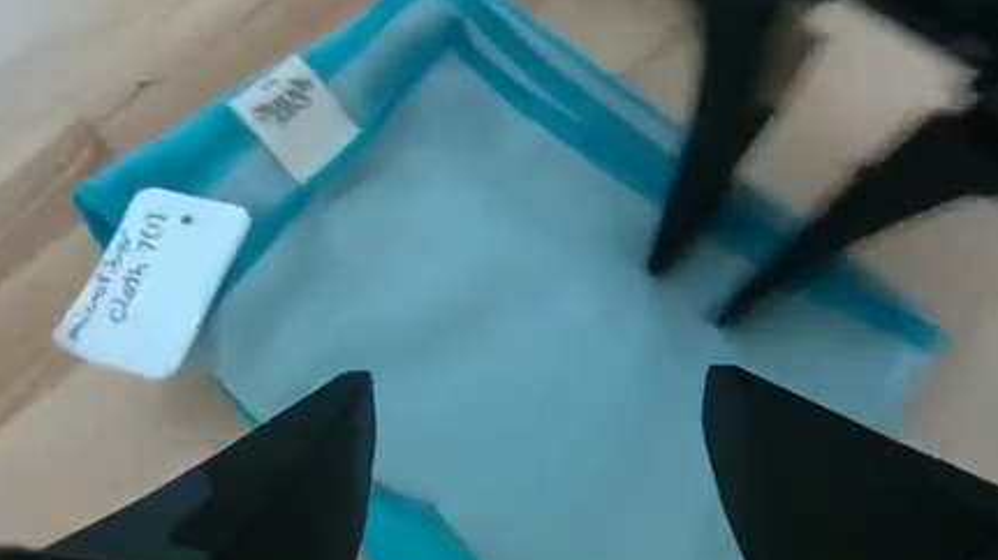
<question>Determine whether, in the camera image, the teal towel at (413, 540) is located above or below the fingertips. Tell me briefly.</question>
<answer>In the camera image, the teal towel at (413, 540) is below the fingertips.</answer>
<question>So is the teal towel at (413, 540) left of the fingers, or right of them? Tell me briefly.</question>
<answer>Should be left.</answer>
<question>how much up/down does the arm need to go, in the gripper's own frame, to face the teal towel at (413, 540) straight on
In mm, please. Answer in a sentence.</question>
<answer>That's 75 millimeters down, gripper frame.</answer>
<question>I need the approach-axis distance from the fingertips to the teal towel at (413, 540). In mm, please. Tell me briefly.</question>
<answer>Roughly 60 millimeters.</answer>
